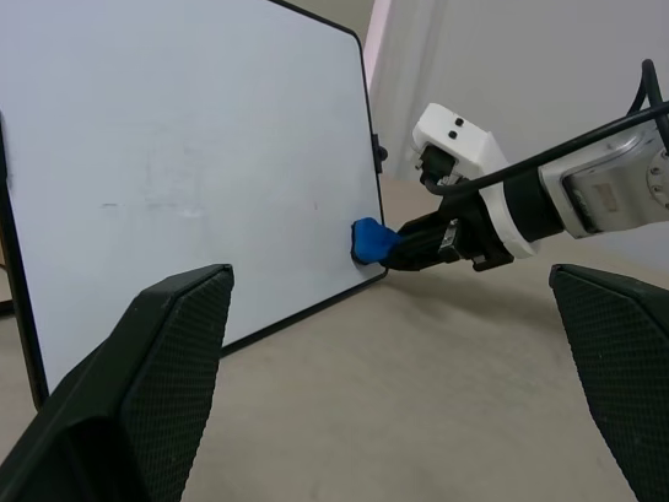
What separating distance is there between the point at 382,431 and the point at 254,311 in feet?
0.298

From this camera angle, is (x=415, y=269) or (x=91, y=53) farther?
(x=415, y=269)

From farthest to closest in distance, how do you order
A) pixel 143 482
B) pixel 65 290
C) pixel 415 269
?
1. pixel 415 269
2. pixel 65 290
3. pixel 143 482

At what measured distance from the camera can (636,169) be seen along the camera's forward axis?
0.247 m

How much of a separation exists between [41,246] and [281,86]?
0.547 ft

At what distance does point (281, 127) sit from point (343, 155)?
64 millimetres

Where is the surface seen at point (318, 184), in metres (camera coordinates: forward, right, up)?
(0.314, -0.010, 0.043)

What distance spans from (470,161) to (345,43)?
13.6 centimetres

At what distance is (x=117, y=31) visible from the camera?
202 mm

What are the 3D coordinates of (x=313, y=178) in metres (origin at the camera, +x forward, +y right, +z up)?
(0.309, -0.013, 0.046)

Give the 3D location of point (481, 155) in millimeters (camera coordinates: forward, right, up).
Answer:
(292, 90, 58)

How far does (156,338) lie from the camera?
0.069 meters

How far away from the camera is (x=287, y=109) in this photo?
292 millimetres

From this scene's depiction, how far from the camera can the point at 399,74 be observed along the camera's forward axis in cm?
95.2

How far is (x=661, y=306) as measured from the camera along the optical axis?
0.073 m

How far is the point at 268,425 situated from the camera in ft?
0.675

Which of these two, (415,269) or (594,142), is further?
(415,269)

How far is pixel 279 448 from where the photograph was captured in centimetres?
19.5

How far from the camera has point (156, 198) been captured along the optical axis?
0.701 ft

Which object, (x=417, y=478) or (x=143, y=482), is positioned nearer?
(x=143, y=482)

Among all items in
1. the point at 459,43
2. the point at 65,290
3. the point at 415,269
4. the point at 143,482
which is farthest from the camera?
the point at 459,43

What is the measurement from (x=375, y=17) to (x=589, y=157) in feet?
2.683

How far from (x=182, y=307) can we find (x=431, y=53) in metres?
0.925
